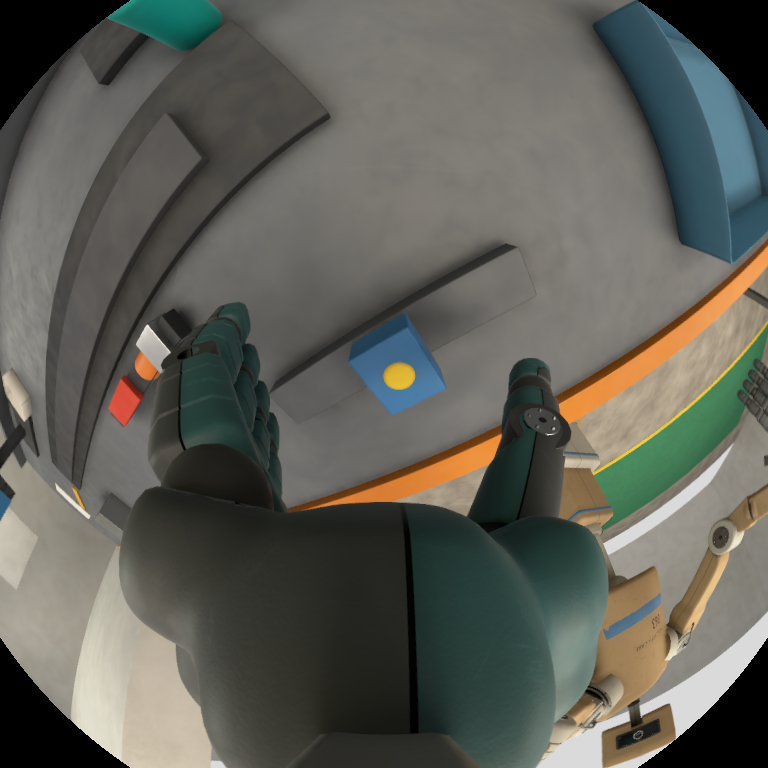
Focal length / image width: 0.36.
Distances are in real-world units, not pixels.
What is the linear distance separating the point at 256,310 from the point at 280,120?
18.1 centimetres

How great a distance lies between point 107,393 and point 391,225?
0.515m

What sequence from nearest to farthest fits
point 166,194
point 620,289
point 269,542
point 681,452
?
point 269,542
point 166,194
point 620,289
point 681,452

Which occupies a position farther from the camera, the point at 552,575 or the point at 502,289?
the point at 502,289

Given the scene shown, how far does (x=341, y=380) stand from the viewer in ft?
0.871

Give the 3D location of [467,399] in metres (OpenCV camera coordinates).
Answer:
(0.097, 0.018, 0.311)

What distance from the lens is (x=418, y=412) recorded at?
0.321 metres

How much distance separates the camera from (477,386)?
30.0cm

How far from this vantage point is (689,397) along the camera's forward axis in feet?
4.783

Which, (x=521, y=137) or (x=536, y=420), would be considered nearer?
(x=536, y=420)

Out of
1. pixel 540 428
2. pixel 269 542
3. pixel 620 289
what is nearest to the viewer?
pixel 269 542

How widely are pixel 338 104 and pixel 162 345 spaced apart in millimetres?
280

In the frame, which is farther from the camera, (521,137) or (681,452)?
(681,452)

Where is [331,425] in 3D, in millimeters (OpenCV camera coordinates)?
(-64, 51, 332)

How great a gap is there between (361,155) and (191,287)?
0.688 ft

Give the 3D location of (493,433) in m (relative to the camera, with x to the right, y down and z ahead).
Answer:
(0.140, 0.063, 0.332)

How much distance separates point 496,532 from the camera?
0.051 m

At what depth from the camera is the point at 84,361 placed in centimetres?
23.8

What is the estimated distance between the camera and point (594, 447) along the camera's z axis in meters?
1.708

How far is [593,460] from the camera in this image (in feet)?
2.368

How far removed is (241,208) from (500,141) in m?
0.235

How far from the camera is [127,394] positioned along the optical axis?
25.5 cm

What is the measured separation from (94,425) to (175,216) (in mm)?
503
